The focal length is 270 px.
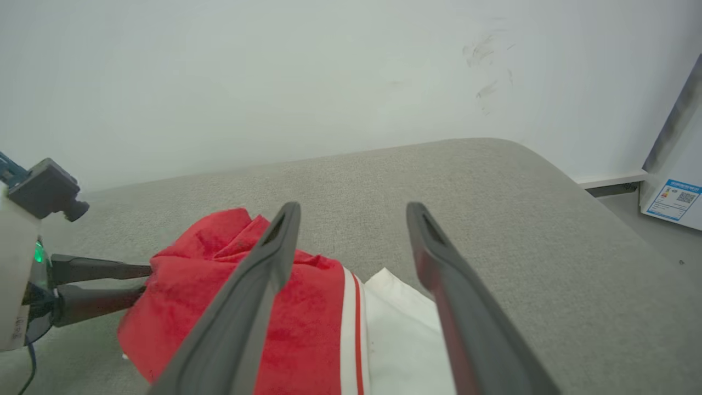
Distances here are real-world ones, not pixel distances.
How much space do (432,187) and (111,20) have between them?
26.36 inches

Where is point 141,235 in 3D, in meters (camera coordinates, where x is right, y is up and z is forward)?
(-0.272, -0.054, 0.343)

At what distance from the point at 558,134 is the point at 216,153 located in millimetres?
856

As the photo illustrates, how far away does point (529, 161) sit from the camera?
0.401 meters

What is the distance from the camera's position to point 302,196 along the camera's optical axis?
0.367 m

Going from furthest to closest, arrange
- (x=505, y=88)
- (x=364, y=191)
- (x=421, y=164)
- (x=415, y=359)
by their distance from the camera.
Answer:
1. (x=505, y=88)
2. (x=421, y=164)
3. (x=364, y=191)
4. (x=415, y=359)

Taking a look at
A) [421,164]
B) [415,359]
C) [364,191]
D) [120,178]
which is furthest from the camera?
[120,178]

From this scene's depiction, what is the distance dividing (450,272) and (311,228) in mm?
251

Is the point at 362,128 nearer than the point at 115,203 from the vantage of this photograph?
No

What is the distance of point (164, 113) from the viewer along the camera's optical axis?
59.5 centimetres

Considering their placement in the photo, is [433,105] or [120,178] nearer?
[433,105]

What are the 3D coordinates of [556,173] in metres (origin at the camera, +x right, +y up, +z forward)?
(0.292, 0.029, 0.370)

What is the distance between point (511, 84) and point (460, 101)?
0.116 meters

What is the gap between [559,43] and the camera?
1.776 ft

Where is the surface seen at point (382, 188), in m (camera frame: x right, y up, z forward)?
(0.045, 0.007, 0.363)

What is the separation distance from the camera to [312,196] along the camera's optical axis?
1.197ft

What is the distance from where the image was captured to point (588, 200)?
0.317m

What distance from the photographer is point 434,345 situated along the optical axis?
0.196 m

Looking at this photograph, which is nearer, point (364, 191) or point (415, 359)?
point (415, 359)

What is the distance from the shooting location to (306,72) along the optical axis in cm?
56.0

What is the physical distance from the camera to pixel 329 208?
0.340 metres

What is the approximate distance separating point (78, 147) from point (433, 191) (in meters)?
0.835

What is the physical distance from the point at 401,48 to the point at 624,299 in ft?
1.713
